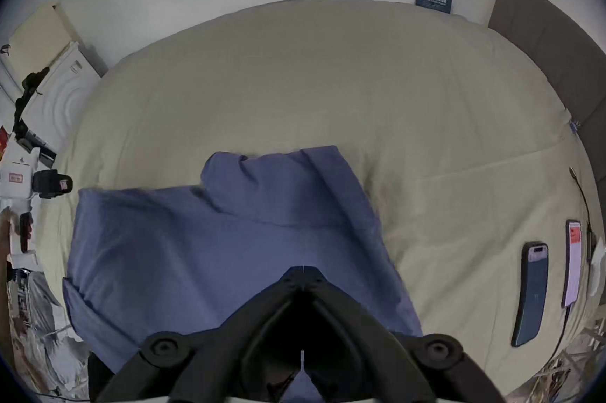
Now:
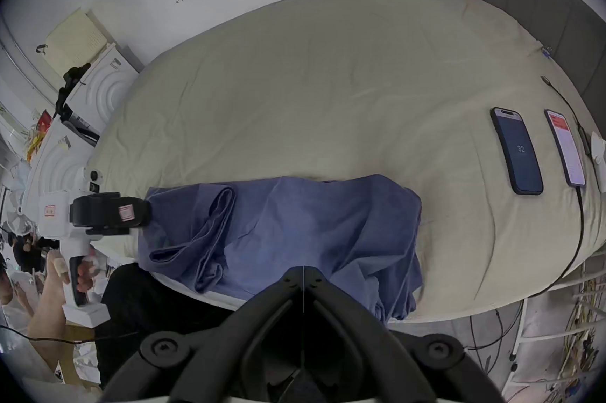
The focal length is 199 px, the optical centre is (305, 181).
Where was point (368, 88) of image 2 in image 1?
[392, 229]
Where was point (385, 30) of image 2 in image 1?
[414, 88]
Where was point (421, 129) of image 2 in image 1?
[448, 305]
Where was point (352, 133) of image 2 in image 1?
hidden
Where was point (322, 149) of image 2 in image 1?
hidden
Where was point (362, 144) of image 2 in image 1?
hidden
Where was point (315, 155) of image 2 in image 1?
hidden
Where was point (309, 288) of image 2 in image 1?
on the gripper
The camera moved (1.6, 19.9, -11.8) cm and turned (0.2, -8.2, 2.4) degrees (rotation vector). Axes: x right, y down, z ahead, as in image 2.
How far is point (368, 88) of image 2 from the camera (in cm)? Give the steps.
Same point in image 1: (392, 229)
Lens distortion: too large to triangulate
Depth by eye ≈ 29.4 cm
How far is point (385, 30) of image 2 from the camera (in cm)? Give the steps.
Same point in image 1: (414, 88)
Lens distortion: too large to triangulate
Depth by eye ≈ 35.6 cm
